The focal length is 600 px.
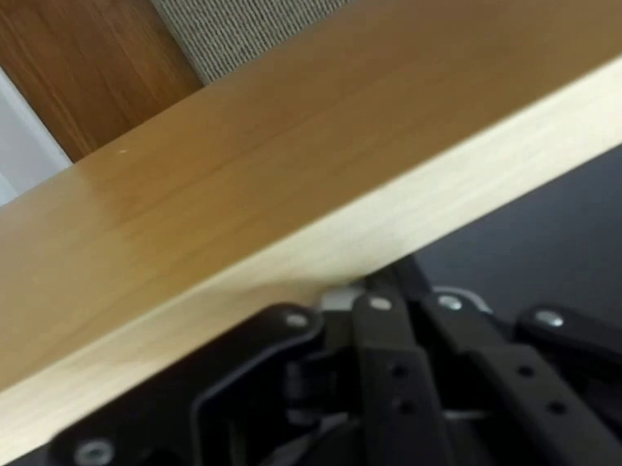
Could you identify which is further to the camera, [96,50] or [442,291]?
[96,50]

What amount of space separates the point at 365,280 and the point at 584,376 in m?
0.049

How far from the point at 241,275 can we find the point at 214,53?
2.216 ft

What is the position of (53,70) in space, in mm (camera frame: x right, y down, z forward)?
(-323, -204, 724)

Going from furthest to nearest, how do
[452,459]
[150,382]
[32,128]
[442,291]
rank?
[32,128]
[442,291]
[150,382]
[452,459]

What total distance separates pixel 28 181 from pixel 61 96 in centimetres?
16.7

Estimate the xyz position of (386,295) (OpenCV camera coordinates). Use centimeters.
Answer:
(1.6, 1.4, 13.3)

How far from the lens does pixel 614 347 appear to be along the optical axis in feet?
0.378

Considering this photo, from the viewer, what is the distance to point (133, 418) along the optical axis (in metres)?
0.091

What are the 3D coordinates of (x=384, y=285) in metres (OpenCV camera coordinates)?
(0.016, 0.012, 0.139)

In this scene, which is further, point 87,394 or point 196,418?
point 87,394

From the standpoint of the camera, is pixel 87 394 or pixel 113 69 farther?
pixel 113 69

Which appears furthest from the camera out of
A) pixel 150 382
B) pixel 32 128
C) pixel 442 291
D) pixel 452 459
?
pixel 32 128

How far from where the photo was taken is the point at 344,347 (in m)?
0.123

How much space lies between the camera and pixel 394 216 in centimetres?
13.6

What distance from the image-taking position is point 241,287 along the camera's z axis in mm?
138

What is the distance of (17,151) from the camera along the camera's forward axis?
637 millimetres

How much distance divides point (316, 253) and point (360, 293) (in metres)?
0.014

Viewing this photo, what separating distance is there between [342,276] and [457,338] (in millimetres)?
34

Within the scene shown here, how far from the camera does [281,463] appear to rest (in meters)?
0.089

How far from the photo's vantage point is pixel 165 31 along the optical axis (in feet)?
2.412

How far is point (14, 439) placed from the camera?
0.485 ft

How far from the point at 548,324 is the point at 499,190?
0.103 ft
